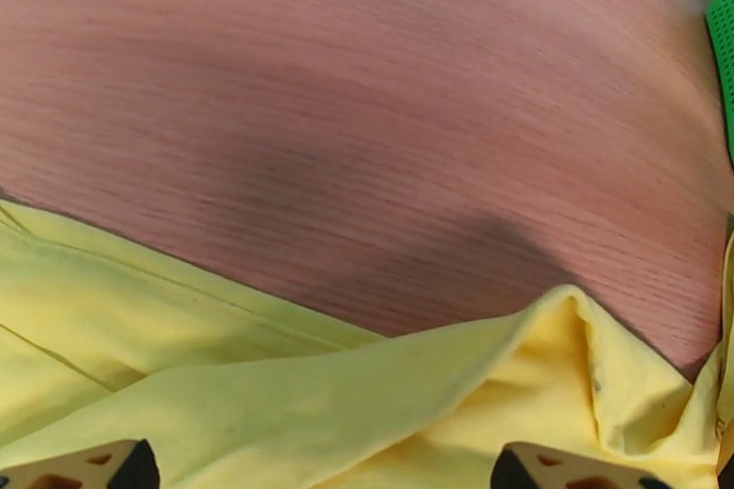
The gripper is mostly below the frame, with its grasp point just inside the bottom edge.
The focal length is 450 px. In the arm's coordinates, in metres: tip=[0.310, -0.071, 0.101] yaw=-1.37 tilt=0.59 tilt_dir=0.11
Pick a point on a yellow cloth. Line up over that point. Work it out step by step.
Yellow cloth: pixel (280, 395)
Where the gripper would land: (321, 400)
Gap right in the image ≈ -0.016 m
Gap up in the image ≈ 0.001 m
Image right, in the arm's axes = (cos(yaw), sin(yaw)) = (cos(-1.37), sin(-1.37)) = (0.199, -0.980)
Image up, in the arm's axes = (-sin(yaw), cos(yaw)) = (0.980, 0.199)
Move = gap right × image right + gap up × image up = -0.016 × (0.199, -0.980) + 0.001 × (0.980, 0.199) = (-0.002, 0.016) m
Target = tip + move = (0.310, -0.071) + (-0.002, 0.016) = (0.308, -0.055) m
Distance to move = √((-0.002)² + 0.016²) = 0.016 m
Already lined up (within 0.02 m)? 0.016 < 0.02, so yes
